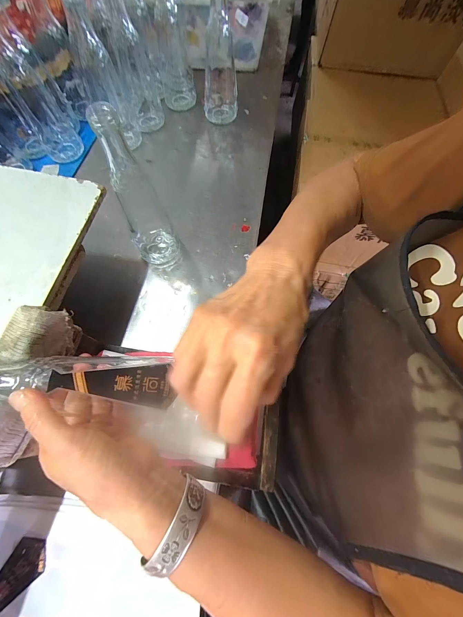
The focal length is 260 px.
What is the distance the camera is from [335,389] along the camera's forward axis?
0.242 m

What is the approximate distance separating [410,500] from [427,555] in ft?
0.074

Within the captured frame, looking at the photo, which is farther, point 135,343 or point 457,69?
point 457,69

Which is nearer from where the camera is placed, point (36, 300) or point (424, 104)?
point (36, 300)

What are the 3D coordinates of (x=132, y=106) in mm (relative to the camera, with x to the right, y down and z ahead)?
(-198, -404, 495)

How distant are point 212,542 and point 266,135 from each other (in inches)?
25.59

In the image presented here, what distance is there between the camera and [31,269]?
27.0cm

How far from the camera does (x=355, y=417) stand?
0.210 metres

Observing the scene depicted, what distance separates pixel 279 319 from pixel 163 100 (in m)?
0.600

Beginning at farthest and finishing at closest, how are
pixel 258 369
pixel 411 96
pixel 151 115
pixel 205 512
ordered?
pixel 411 96
pixel 151 115
pixel 205 512
pixel 258 369

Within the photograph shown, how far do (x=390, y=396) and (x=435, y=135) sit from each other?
0.718 feet

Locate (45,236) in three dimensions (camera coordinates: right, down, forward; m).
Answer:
(-0.210, -0.082, 0.284)

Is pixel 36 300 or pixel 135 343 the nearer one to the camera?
pixel 36 300

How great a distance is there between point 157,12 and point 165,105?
0.139m

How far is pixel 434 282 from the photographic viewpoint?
19.3cm

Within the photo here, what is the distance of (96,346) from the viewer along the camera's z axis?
31.3 centimetres

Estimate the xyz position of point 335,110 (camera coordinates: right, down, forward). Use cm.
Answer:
(37.7, -72.5, 92.4)

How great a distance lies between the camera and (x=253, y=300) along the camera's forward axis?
179mm

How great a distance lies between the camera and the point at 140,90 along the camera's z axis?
488 mm

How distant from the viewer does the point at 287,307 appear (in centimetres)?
18.1

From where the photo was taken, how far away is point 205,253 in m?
0.420

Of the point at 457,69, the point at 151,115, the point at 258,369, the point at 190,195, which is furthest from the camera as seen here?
the point at 457,69

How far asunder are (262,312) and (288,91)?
214.0 cm
